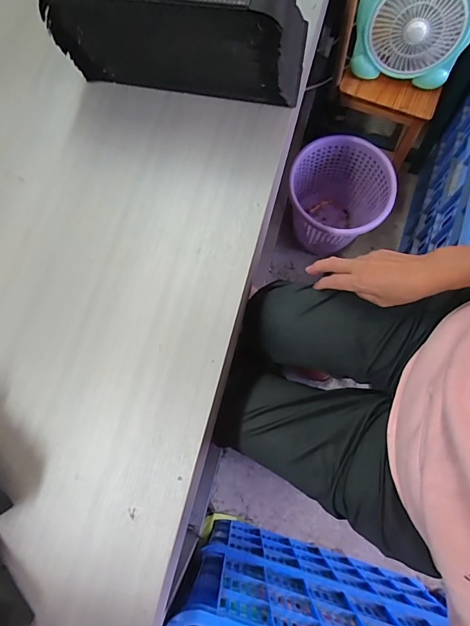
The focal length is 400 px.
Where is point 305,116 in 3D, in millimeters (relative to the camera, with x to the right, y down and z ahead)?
(192, -533, 1081)

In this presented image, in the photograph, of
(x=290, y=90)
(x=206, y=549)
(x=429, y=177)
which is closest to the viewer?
(x=290, y=90)

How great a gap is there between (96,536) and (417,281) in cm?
45.8

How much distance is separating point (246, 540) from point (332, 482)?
0.528 meters

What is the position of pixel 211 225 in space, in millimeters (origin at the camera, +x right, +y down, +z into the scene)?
(-30, -110, 506)

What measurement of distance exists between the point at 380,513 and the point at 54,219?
0.548m

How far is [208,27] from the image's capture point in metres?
0.436

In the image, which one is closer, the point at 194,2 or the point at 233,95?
the point at 194,2

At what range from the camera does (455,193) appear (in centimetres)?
92.1

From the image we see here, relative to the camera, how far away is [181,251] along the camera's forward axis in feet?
1.642

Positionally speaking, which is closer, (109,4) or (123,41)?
(109,4)

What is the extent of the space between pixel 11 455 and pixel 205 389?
220 millimetres

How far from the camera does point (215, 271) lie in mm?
491

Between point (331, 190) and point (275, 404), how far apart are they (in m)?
0.879

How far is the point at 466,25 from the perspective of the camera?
783 mm

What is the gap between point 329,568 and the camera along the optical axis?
892mm

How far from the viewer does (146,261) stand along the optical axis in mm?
507

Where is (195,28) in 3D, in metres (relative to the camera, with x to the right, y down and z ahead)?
(-0.043, -0.312, 0.440)

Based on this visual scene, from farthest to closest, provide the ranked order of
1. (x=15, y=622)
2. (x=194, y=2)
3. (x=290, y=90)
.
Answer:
(x=290, y=90)
(x=194, y=2)
(x=15, y=622)

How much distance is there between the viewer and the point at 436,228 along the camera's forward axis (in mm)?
977

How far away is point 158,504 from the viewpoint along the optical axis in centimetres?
42.4

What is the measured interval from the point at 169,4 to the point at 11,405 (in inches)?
18.05

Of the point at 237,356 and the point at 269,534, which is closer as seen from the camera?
the point at 237,356
